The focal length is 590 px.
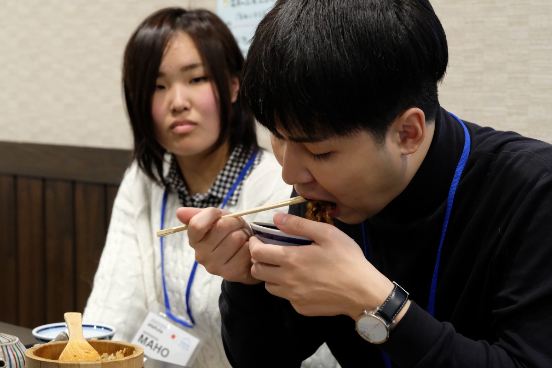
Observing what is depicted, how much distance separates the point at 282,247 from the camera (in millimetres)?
994

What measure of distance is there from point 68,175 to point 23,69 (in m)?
0.79

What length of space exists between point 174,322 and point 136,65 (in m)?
0.89

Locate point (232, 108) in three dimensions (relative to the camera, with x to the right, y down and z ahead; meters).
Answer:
(-0.15, -0.27, 2.11)

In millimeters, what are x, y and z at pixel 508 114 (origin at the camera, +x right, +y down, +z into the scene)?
(800, -239, 2041)

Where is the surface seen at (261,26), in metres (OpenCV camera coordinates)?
(-0.03, -0.27, 1.02)

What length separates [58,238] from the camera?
10.8 feet

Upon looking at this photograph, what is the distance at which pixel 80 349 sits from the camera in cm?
97

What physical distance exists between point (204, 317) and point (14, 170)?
2041 millimetres

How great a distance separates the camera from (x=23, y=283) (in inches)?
136

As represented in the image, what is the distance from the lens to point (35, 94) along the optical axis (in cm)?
349

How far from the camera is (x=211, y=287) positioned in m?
1.96

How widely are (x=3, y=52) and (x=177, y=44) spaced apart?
2.05 metres

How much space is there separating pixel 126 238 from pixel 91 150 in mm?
1197

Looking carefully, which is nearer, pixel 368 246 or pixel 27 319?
pixel 368 246

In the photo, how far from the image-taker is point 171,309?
2047 millimetres

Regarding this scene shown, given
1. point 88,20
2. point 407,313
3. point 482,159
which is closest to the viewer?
point 407,313

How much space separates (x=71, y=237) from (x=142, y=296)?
1356 millimetres

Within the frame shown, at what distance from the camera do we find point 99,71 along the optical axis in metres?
3.24

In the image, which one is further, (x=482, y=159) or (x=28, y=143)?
(x=28, y=143)

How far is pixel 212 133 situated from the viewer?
2.05 m

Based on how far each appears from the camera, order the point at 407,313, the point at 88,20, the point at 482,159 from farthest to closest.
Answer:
the point at 88,20 → the point at 482,159 → the point at 407,313
